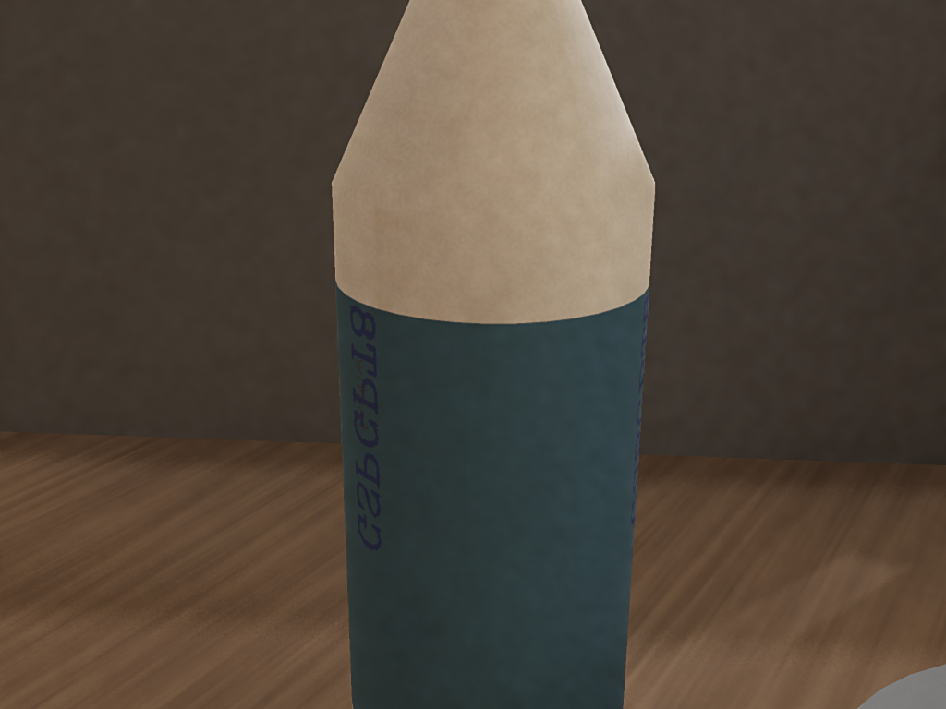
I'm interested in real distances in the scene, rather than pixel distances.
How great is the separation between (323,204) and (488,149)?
20.6 centimetres

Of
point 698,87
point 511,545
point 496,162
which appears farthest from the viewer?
point 698,87

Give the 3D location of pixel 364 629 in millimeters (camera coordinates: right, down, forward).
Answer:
(-22, 56, 221)

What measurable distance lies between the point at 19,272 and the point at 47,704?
0.18m

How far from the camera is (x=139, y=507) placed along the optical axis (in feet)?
1.18

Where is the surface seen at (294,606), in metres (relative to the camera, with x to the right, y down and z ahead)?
(-0.050, 0.070, 0.304)

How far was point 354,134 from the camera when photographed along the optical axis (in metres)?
0.20

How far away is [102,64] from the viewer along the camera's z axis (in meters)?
0.36

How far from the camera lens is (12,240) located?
38.9 cm

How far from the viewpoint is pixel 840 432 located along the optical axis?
390 mm

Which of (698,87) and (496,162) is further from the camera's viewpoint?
(698,87)

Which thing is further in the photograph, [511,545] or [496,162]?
[511,545]

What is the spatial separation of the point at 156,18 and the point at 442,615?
0.24 m

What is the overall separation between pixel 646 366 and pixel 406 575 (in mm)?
200

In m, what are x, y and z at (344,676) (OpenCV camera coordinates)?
(-0.033, 0.081, 0.275)

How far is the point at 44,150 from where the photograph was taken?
14.84 inches

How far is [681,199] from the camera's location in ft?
1.20

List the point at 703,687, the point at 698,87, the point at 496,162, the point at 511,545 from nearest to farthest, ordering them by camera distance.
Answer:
the point at 496,162 < the point at 511,545 < the point at 703,687 < the point at 698,87

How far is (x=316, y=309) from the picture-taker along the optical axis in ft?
1.28

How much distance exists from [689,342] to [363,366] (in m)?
0.21

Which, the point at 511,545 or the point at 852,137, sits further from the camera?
the point at 852,137

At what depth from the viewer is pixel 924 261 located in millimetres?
367

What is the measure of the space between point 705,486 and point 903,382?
0.08 meters
